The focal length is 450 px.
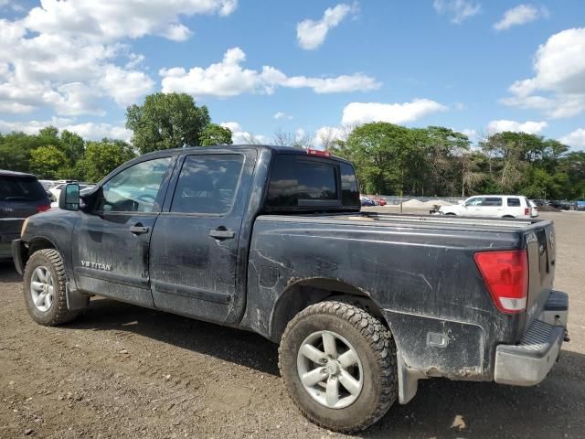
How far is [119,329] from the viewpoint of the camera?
16.2ft

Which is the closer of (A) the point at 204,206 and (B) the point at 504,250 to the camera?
(B) the point at 504,250

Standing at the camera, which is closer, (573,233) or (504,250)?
(504,250)

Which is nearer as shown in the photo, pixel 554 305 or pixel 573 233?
pixel 554 305

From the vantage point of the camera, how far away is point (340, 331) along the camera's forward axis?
9.46 feet

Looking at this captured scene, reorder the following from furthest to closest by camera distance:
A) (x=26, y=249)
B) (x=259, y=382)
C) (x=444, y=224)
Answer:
1. (x=26, y=249)
2. (x=259, y=382)
3. (x=444, y=224)

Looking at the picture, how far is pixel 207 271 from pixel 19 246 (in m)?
3.17

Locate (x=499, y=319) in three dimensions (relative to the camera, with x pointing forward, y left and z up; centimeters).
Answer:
(243, -111, -54)

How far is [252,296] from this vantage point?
11.1 ft

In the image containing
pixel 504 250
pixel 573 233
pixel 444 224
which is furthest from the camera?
pixel 573 233

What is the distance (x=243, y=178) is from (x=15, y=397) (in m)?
2.36

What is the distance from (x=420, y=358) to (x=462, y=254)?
2.19ft

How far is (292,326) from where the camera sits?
10.2 ft

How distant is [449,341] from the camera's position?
8.41 ft

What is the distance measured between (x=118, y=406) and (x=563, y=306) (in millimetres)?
3221

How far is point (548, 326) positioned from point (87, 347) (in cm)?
396

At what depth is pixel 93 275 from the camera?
4473mm

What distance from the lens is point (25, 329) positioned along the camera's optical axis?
488 cm

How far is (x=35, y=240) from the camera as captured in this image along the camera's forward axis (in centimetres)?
517

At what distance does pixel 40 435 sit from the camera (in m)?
2.87

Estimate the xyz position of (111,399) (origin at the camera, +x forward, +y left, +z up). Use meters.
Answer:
(3.35, 1.33, -1.33)

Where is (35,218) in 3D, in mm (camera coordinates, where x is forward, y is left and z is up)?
(5176, 2935, 16)

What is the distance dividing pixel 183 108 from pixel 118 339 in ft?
262
